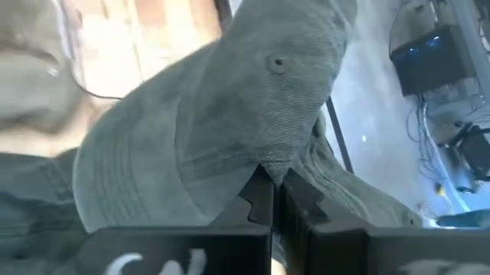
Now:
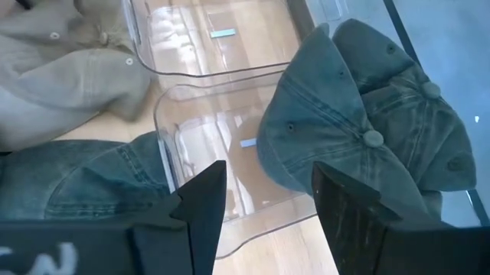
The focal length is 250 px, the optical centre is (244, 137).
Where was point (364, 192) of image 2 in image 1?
on the gripper
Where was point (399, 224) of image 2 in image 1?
on the gripper
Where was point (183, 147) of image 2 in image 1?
hidden
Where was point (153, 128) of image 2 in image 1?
[77, 142]
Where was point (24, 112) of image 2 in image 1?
out of view
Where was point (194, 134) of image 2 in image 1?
hidden
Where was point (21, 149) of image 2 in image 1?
out of view
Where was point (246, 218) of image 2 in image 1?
hidden
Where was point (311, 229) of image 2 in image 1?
hidden
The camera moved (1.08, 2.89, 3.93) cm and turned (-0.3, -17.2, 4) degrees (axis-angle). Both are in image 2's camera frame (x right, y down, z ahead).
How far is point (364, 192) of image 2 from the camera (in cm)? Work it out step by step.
Same point in image 1: it moves with the camera, so can't triangulate
Depth ~ 7.7 cm
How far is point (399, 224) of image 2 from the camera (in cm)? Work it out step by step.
Same point in image 1: it moves with the camera, so can't triangulate
Depth ~ 5.8 cm
